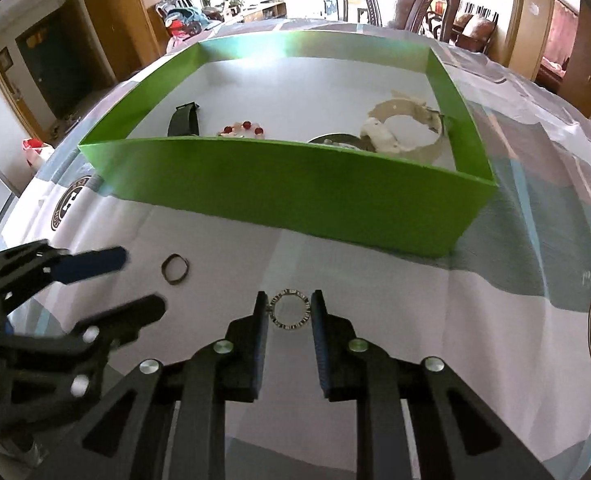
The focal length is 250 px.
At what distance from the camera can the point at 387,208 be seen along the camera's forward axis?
11.6 centimetres

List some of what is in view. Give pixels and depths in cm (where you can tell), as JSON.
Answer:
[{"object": "black strap", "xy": [183, 120], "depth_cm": 18.2}, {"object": "dark ring", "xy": [175, 268]}, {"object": "sparkly ring", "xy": [289, 309]}, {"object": "green box", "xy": [287, 178], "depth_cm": 11.7}, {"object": "cream bracelet", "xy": [407, 127]}, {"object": "red bead bracelet", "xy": [241, 128]}]

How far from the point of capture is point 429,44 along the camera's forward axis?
14.78 inches

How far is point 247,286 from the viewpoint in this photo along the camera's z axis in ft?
0.485

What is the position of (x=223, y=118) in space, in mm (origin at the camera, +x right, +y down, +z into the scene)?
(-75, -128, 235)

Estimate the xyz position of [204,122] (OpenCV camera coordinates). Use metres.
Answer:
(-0.097, -0.125, 0.236)

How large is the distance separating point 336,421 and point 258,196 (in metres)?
0.131

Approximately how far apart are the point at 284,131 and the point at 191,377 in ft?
0.680

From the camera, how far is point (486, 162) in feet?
0.295

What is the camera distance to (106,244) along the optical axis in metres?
0.171

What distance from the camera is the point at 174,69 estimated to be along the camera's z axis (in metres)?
0.211

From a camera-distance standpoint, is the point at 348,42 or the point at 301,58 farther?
the point at 301,58

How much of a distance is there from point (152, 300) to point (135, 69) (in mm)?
4138

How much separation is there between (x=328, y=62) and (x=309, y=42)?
3.1 cm

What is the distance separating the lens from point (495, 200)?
6.31 inches

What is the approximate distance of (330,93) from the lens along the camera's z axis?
24.3cm

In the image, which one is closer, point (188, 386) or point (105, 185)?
point (188, 386)

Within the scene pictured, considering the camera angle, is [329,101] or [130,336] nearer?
[130,336]
